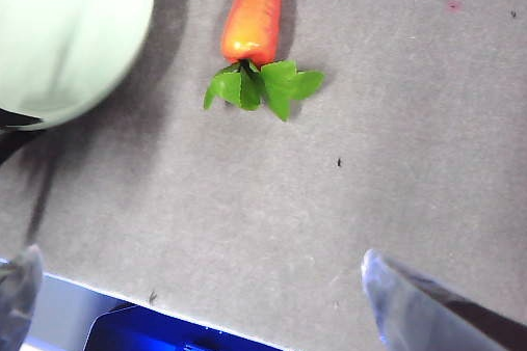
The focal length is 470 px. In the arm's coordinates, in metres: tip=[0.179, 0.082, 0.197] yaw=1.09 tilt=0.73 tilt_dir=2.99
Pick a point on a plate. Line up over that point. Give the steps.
Plate: at (54, 28)
Going straight down, the gripper lands at: (284, 299)
Error right in the image ≈ -0.194 m
Error up in the image ≈ 0.236 m
Image right, in the arm's axes = (cos(yaw), sin(yaw)) = (cos(1.09), sin(1.09)) = (0.462, 0.887)
Image up, in the arm's axes = (-sin(yaw), cos(yaw)) = (-0.887, 0.462)
Move = error right · image right + error up · image up = -0.194 · (0.462, 0.887) + 0.236 · (-0.887, 0.462) = (-0.299, -0.063) m
New position = tip + move = (0.179, 0.082) + (-0.299, -0.063) = (-0.120, 0.019) m
Distance to move = √((-0.299)² + (-0.063)²) = 0.306 m
Lined up to begin with (within 0.02 m)? 0.306 ≥ 0.02, so no
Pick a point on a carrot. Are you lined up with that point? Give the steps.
Carrot: at (253, 23)
Going straight down, the gripper lands at: (284, 299)
Error right in the image ≈ -0.009 m
Error up in the image ≈ 0.182 m
Image right, in the arm's axes = (cos(yaw), sin(yaw)) = (cos(1.09), sin(1.09)) = (0.462, 0.887)
Image up, in the arm's axes = (-sin(yaw), cos(yaw)) = (-0.887, 0.462)
Move = error right · image right + error up · image up = -0.009 · (0.462, 0.887) + 0.182 · (-0.887, 0.462) = (-0.166, 0.076) m
New position = tip + move = (0.179, 0.082) + (-0.166, 0.076) = (0.013, 0.158) m
Distance to move = √((-0.166)² + 0.076²) = 0.183 m
Lined up (within 0.02 m)? 0.183 ≥ 0.02, so no
